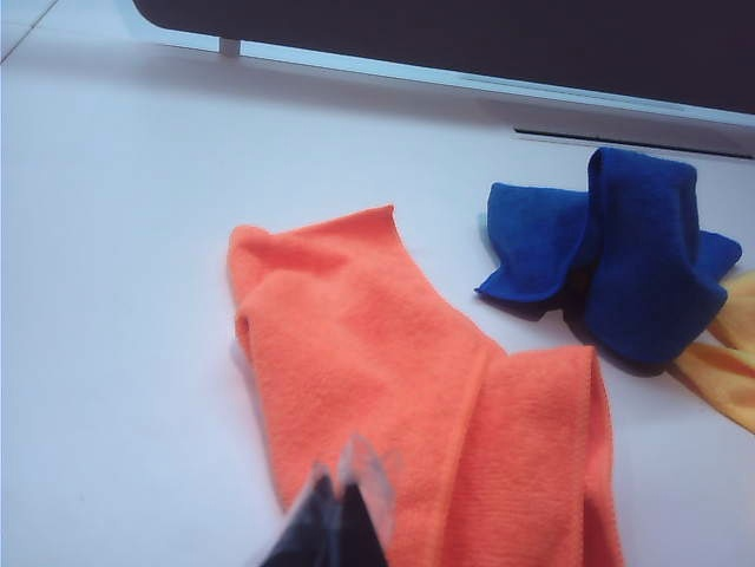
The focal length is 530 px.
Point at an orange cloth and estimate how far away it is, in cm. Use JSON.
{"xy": [358, 349], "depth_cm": 27.6}
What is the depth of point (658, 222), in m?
0.299
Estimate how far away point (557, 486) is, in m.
0.207
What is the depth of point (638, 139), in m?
0.696
